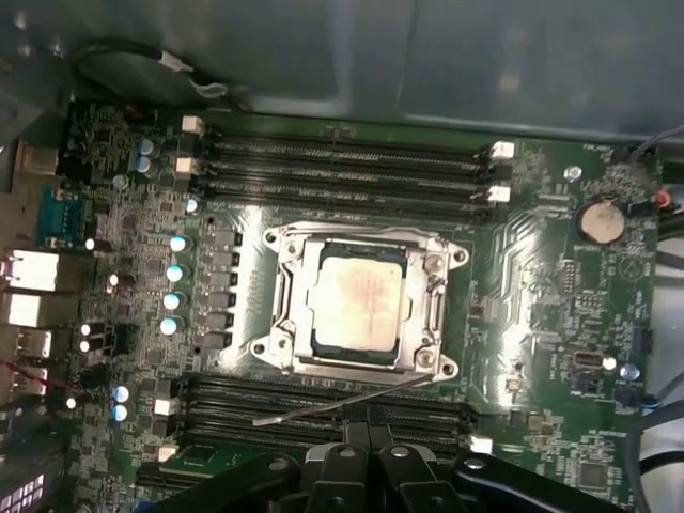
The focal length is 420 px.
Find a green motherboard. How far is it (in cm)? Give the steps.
Pixel: (547, 301)
Opposite edges: (82, 306), (648, 343)
Size in the image = √((648 - 82)² + (343 - 306)²) = 567 px
Real size ≈ 28.7 cm
Distance = focal length · real size / size in the image = 420 · 28.7 / 567 = 21.3 cm
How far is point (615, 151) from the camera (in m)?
0.211
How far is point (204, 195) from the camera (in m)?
0.209
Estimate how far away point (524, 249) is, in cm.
21.1
